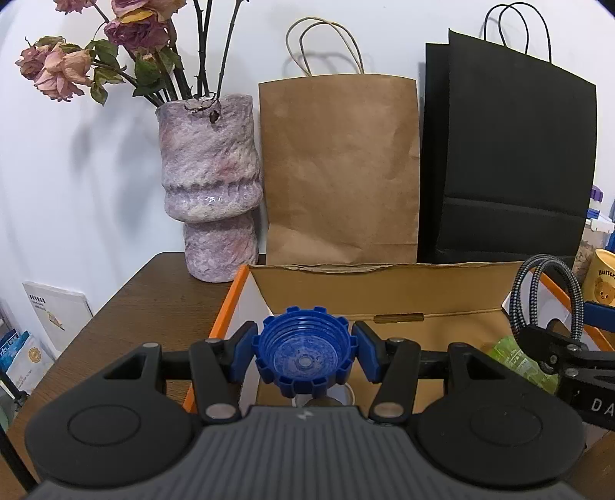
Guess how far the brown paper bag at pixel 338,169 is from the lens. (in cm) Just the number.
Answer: 34
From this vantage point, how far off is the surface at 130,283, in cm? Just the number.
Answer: 38
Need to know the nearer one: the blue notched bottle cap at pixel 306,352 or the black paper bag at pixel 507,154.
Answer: blue notched bottle cap
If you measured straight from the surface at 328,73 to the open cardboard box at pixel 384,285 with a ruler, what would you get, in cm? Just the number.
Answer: 29
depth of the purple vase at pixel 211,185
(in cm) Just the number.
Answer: 31
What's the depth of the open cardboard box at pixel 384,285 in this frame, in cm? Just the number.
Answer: 29
